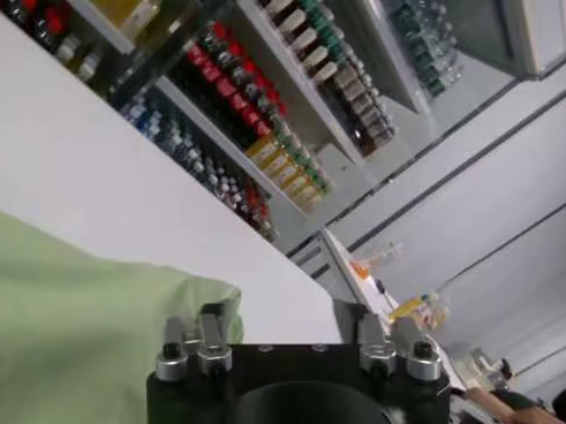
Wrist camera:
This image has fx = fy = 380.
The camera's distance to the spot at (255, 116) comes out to 4.5 ft.
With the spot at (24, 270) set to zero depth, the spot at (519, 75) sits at 4.5 ft.
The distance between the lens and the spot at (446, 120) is 5.3 ft.
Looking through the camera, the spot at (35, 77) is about 1.3 ft away.
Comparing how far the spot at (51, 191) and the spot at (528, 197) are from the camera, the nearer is the spot at (51, 191).
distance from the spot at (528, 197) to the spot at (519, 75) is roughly 6.2 ft
